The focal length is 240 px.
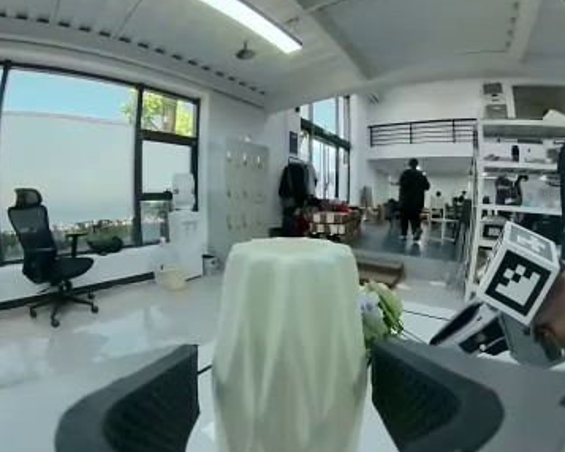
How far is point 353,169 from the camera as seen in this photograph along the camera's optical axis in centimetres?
604.5

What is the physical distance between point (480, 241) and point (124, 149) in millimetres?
4150

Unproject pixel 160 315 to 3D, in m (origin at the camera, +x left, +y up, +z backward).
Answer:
(1.048, -0.776, -1.860)

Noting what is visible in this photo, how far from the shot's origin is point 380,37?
2123 millimetres

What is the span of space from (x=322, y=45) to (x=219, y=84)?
63.04 inches

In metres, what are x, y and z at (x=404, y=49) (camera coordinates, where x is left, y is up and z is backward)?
(-1.463, 2.107, -2.282)

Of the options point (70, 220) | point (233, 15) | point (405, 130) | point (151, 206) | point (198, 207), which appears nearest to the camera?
point (233, 15)

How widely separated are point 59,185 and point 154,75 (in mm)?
1748

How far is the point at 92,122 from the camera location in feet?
7.280

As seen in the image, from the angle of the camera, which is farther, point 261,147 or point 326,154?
point 326,154

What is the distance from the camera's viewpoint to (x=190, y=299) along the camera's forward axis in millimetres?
2228

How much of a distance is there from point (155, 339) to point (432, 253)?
334.6 centimetres

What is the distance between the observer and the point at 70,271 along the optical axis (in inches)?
63.47

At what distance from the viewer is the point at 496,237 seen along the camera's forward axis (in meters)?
1.988

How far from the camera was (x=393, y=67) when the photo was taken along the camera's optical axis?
8.576ft

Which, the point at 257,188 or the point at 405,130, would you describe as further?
the point at 405,130

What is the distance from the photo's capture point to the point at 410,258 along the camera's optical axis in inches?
113.68
